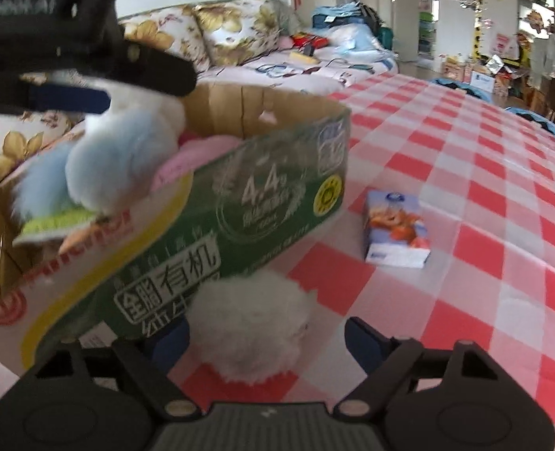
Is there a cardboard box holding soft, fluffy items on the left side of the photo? Yes, there is.
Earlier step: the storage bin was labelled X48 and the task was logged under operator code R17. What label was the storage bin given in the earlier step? X48
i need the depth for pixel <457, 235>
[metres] 0.245
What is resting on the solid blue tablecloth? The tablecloth is actually red and white checked; a box, a small packet and a fluffy white item rest on it.
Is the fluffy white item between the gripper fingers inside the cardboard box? No, it's outside the box.
